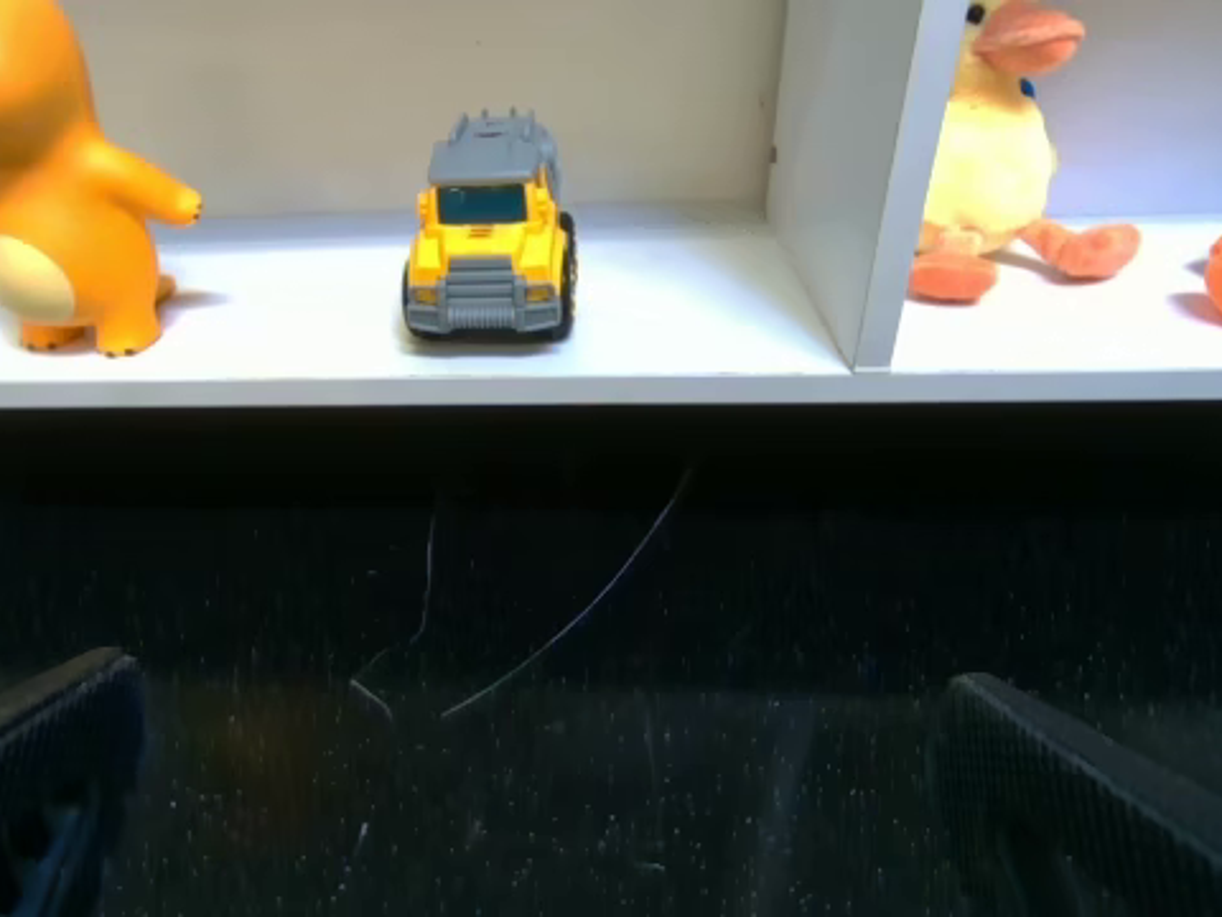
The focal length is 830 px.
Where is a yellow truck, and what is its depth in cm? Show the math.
Pixel: (492, 268)
Endpoints: (489, 331), (493, 117)
Span in the image = sqrt((493 - 489)^2 + (331 - 117)^2) = 214 px
True span ≈ 7.9 cm
Depth = focal length * true span / span in the image = 830 * 7.9 / 214 = 30.6 cm
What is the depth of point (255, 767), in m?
0.273
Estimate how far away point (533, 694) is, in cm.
29.2
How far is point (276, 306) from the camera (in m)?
0.366
